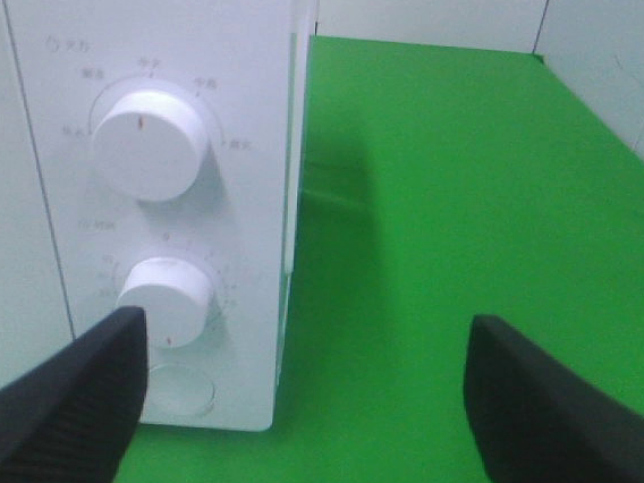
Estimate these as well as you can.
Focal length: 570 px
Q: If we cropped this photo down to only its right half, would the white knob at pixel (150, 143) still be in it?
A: no
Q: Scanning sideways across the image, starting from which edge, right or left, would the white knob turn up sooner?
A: left
